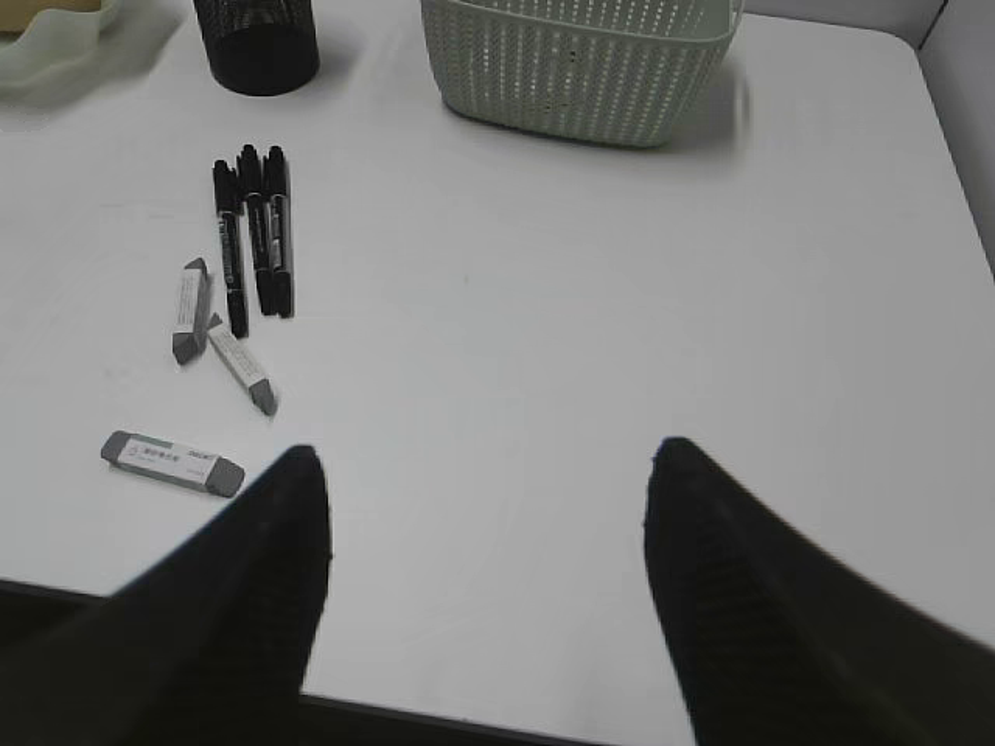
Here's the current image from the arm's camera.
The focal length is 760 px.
Operator: By how much, and which way, is the pens at 258,233 off to the side of the gripper? Tell me briefly.
Robot: Maybe 129 mm to the left.
Operator: Quick check: fingertips to the pens at 258,233, along the approach axis, how far? Answer in a sentence.
Robot: It's 332 mm.
